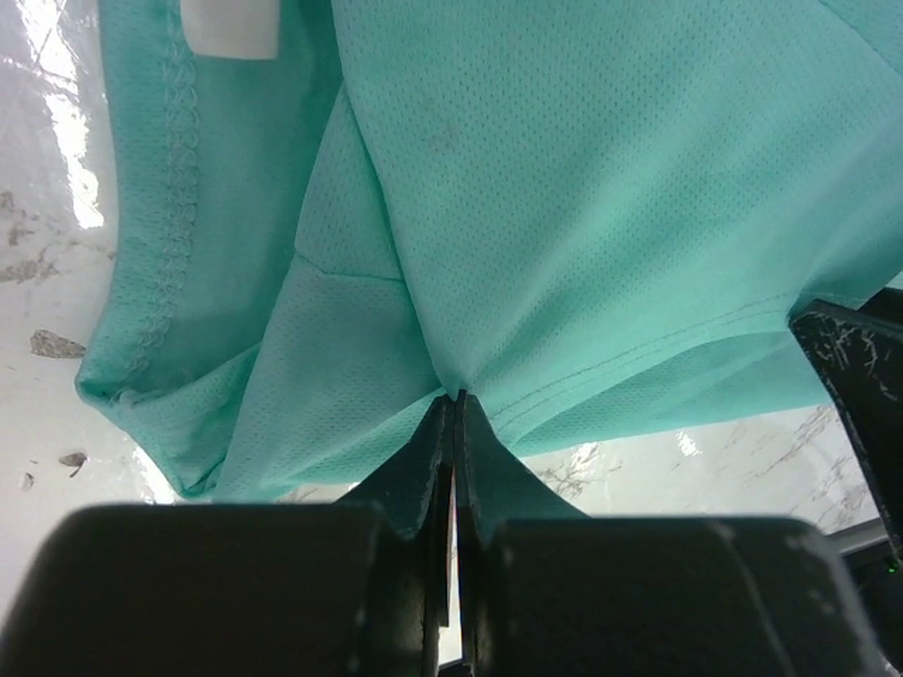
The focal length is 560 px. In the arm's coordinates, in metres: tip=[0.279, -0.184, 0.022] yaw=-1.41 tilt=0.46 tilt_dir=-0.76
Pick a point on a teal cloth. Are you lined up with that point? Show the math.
Teal cloth: pixel (569, 212)
Going straight down, the gripper lands at: (447, 400)
Gap right in the image: about 0.029 m
Gap up in the image: about 0.052 m
Image right, in the arm's axes = (cos(yaw), sin(yaw)) = (cos(-1.41), sin(-1.41)) = (0.160, -0.987)
Image up, in the arm's axes = (-sin(yaw), cos(yaw)) = (0.987, 0.160)
Move = gap right * image right + gap up * image up = 0.029 * (0.160, -0.987) + 0.052 * (0.987, 0.160) = (0.056, -0.020) m
Goal = tip + move = (0.279, -0.184) + (0.056, -0.020) = (0.335, -0.204) m
Distance to move = sqrt(0.056^2 + (-0.020)^2) = 0.059 m
Lined up (within 0.02 m)? 0.059 >= 0.02, so no
